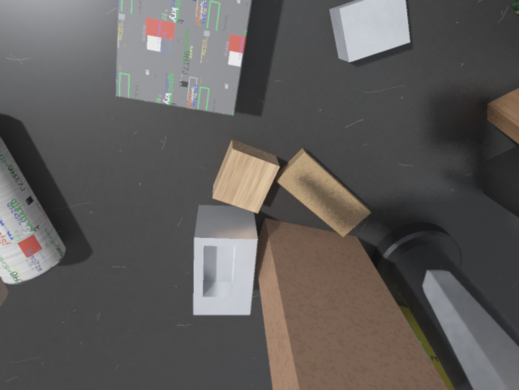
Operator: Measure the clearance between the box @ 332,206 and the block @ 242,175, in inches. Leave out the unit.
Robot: 0.3
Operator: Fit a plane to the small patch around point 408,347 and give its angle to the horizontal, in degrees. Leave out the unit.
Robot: 90
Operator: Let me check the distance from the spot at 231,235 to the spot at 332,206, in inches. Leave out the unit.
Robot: 4.0
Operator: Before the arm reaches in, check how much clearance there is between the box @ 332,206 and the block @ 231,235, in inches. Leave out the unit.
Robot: 1.4
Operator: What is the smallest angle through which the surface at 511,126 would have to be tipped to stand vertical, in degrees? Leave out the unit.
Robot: 0
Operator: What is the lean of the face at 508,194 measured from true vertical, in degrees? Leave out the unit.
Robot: 0
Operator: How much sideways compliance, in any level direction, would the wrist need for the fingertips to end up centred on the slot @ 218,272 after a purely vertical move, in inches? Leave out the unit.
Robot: 5.3
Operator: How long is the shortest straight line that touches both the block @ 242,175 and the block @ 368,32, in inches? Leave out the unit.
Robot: 3.8
